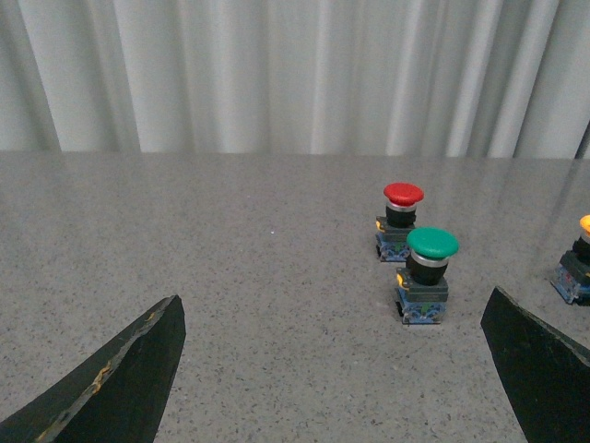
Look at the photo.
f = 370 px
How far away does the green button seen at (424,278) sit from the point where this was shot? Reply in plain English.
Estimated at 286 mm.

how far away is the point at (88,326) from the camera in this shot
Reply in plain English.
Looks like 298 mm.

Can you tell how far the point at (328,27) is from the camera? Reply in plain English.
582 mm from the camera.

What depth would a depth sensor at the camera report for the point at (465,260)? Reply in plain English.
The point at (465,260) sits about 388 mm away.

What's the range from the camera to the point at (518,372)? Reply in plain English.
I'd say 86 mm.

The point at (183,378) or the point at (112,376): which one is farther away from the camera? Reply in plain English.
My answer is the point at (183,378).

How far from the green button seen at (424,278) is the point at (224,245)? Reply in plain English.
approx 216 mm

